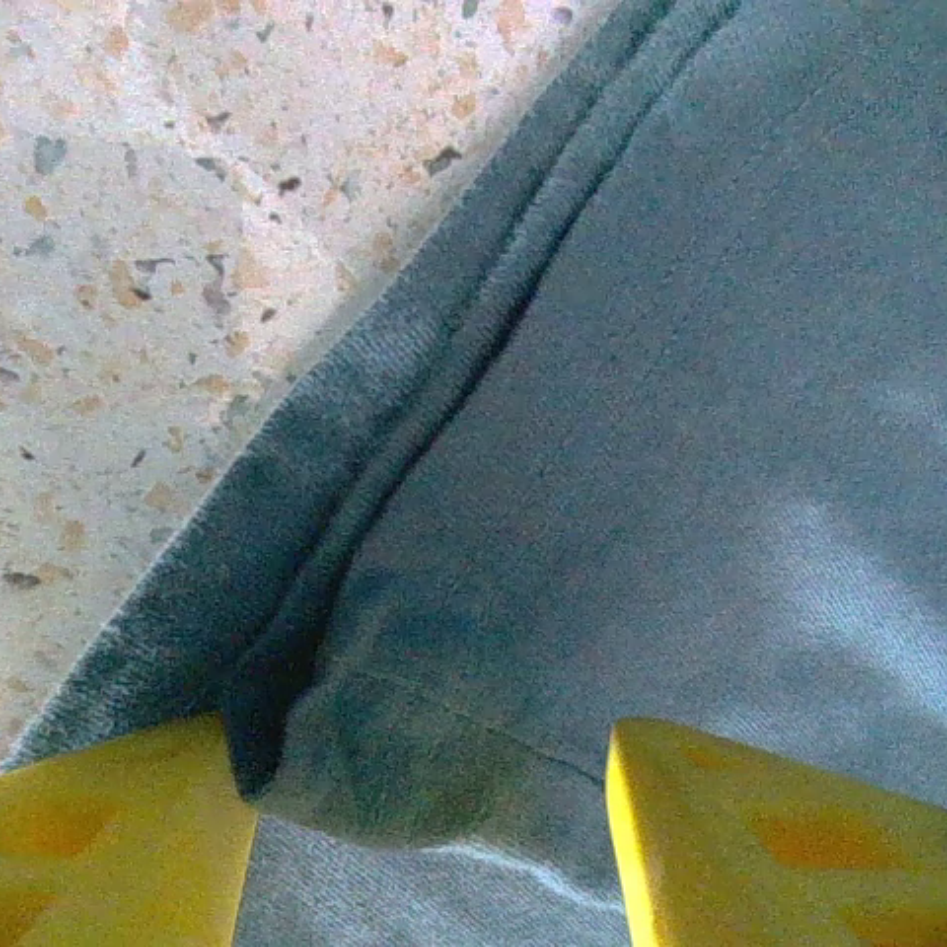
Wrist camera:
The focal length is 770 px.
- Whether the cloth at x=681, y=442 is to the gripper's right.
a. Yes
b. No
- a
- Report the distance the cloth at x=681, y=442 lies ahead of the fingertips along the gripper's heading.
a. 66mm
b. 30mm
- b
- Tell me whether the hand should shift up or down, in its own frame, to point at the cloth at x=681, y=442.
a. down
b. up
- b
